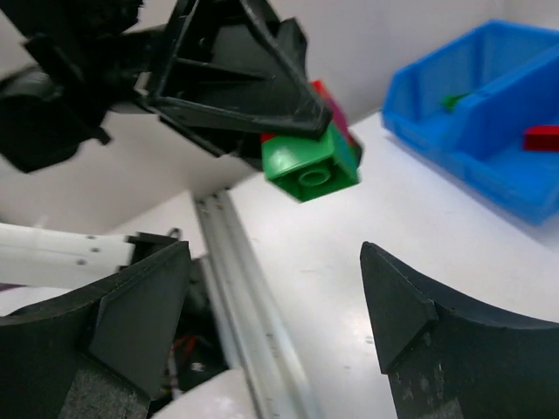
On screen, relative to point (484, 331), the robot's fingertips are higher.
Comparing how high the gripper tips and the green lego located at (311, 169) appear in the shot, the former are lower.
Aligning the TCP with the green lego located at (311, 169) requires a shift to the right.
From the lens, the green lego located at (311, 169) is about 5 inches away.
